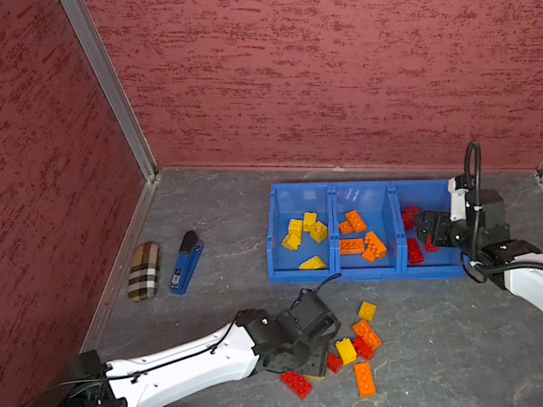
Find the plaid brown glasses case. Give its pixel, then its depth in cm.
(145, 260), 100.1 cm
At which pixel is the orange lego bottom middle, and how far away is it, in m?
(364, 375), 0.857 m
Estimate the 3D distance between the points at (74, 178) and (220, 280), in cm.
39.9
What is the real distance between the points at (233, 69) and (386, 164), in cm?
51.6
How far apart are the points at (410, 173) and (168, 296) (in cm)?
74.3
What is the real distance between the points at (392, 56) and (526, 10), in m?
0.299
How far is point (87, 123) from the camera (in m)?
0.966
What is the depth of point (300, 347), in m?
0.690
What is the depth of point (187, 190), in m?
1.198
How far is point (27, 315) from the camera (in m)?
0.774
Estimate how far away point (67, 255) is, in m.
0.894
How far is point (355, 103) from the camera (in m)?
1.083
